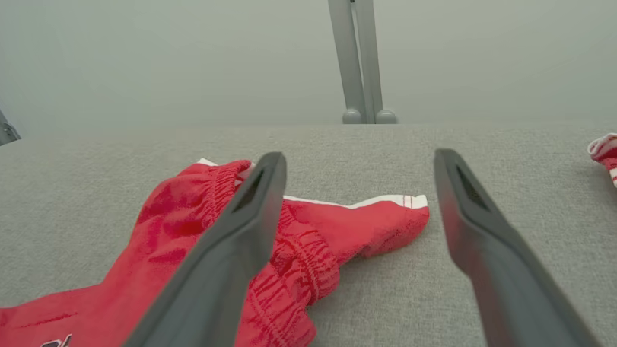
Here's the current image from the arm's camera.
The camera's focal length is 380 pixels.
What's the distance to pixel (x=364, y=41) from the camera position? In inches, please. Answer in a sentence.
It's 25.0 inches away.

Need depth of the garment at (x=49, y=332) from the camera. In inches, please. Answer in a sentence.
That's 9.9 inches.

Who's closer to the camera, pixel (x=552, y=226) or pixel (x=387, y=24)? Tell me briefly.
Pixel (x=552, y=226), I think.

